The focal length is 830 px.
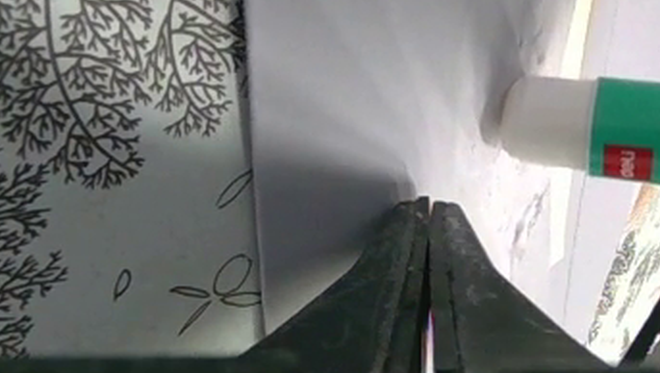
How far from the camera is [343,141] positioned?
0.424 ft

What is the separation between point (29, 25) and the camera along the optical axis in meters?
0.085

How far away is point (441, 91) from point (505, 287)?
0.052 m

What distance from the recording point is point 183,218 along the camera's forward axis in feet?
0.370

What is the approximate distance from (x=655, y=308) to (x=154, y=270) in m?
0.285

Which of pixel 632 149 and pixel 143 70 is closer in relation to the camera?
pixel 143 70

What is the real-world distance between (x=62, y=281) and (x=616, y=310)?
23.7 centimetres

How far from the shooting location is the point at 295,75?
115 millimetres

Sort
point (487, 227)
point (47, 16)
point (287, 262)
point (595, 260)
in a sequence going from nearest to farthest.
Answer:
point (47, 16) < point (287, 262) < point (487, 227) < point (595, 260)

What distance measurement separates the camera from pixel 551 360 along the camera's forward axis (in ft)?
0.253

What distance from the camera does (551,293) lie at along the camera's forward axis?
229 millimetres

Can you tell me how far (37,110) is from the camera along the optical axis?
90 mm

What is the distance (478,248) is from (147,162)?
0.150ft

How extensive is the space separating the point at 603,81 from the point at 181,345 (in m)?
0.088

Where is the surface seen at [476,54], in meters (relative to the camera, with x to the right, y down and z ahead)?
(0.027, -0.024, 0.147)

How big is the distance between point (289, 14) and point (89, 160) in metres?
0.032

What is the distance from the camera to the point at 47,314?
0.103m

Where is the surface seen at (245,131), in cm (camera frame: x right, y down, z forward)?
(-1.1, -0.8, 11.4)

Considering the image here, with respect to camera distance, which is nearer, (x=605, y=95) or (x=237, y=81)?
(x=237, y=81)

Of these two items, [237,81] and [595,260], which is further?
[595,260]

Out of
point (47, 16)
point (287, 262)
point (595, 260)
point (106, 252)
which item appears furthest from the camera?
point (595, 260)

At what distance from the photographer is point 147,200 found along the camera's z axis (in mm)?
107

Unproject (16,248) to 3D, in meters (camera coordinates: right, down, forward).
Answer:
(-0.034, 0.007, 0.096)
